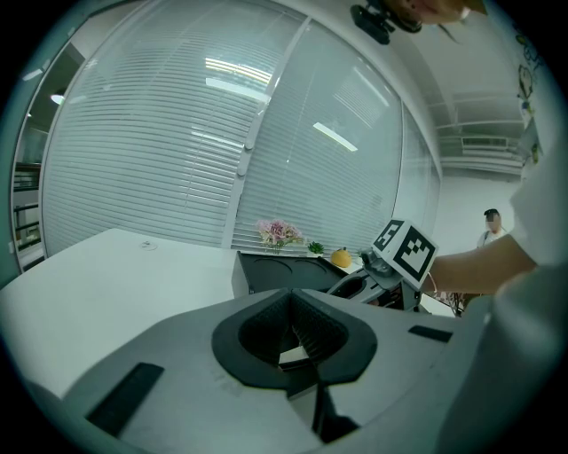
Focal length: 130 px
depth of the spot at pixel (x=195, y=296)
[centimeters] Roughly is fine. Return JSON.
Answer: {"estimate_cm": 23}
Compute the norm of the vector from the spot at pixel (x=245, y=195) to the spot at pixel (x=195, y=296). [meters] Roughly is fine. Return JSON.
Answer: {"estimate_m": 0.36}
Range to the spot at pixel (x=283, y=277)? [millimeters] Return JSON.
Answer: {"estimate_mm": 253}
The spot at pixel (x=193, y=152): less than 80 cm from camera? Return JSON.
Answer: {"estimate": true}
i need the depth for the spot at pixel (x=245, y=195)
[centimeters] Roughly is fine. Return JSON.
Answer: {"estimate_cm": 48}
